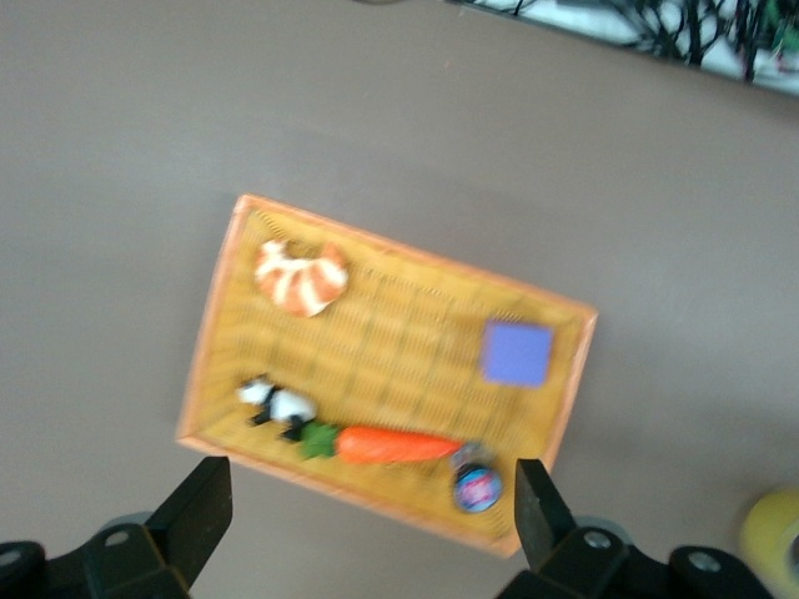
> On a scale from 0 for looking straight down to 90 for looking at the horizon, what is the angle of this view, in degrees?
Approx. 5 degrees.
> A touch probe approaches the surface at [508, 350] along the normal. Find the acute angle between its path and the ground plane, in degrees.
Approx. 86 degrees.
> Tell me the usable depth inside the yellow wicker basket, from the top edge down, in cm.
Approx. 6cm.
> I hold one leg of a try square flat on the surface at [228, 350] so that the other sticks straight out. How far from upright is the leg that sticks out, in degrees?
Approx. 67 degrees.
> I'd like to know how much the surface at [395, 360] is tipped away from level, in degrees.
Approx. 1 degree.
